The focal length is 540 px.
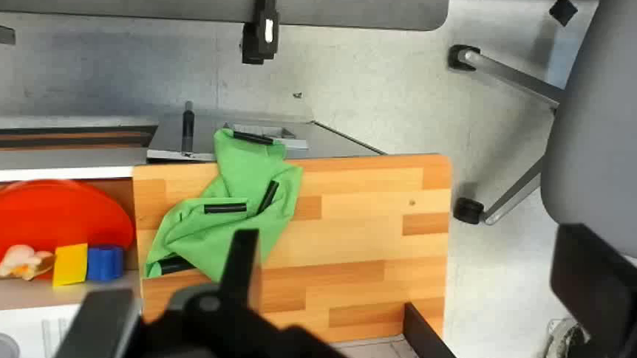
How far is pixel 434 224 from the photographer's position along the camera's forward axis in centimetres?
68.7

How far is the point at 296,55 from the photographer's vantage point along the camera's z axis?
45.95 inches

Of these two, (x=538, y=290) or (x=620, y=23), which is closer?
(x=620, y=23)

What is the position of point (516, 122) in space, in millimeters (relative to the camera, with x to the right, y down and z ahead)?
(479, -137, 1311)

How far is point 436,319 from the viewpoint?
2.342 ft

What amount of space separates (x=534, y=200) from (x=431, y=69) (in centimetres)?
45.0

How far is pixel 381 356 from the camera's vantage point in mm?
660

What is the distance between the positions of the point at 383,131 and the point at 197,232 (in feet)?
2.330

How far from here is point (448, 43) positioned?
122.8 centimetres

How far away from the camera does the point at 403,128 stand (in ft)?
4.105

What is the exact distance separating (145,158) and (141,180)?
0.054m

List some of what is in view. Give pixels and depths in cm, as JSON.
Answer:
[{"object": "counter", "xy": [362, 238], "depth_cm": 67.2}, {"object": "cloth", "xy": [252, 168], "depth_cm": 61.9}]

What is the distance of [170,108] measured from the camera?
1141 millimetres

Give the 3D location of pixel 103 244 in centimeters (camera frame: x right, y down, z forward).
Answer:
(-28.0, 8.6, 70.4)

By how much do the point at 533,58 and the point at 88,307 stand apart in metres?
1.330

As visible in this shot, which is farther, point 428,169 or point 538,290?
point 538,290

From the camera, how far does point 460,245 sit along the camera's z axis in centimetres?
136.3

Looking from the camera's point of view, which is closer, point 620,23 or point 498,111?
point 620,23
